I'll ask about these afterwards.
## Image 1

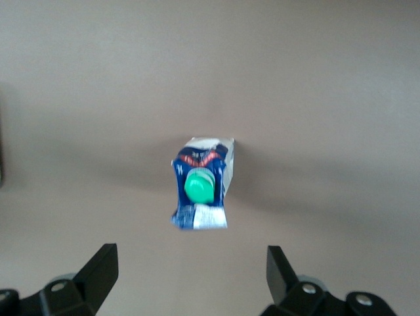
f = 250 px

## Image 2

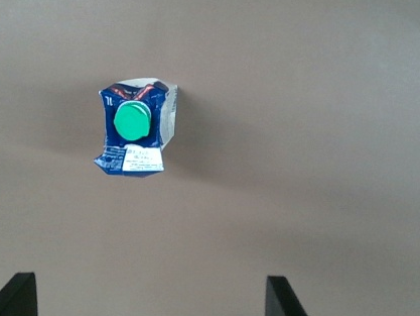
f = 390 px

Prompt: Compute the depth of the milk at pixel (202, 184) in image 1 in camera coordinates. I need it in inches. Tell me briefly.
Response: Approximately 10.3 inches.

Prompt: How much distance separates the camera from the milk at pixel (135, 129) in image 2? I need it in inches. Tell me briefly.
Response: I'd estimate 13.2 inches.

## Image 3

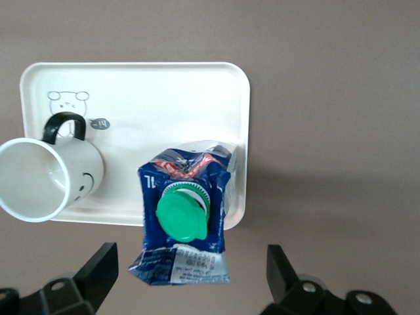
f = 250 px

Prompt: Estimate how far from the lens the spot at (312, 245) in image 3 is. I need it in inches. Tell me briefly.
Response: It's roughly 13.8 inches from the lens.

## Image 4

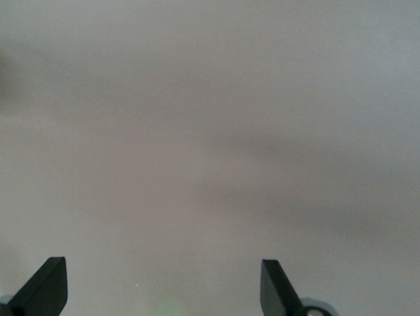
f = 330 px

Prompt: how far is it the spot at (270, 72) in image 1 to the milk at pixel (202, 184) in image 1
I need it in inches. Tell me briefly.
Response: They're about 9.7 inches apart.

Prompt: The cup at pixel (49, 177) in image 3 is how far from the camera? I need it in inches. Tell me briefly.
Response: 13.3 inches from the camera.

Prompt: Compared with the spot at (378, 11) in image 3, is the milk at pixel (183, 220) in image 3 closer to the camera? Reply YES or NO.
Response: YES.

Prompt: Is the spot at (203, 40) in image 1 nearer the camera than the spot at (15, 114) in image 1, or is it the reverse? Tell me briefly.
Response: The spot at (203, 40) in image 1 is nearer.

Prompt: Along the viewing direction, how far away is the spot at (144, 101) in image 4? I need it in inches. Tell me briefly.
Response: Somewhere near 20.5 inches.

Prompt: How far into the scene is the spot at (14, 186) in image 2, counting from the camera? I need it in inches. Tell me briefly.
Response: 21.4 inches or so.

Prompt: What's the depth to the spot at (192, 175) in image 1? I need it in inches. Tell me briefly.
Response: Its depth is about 10.4 inches.

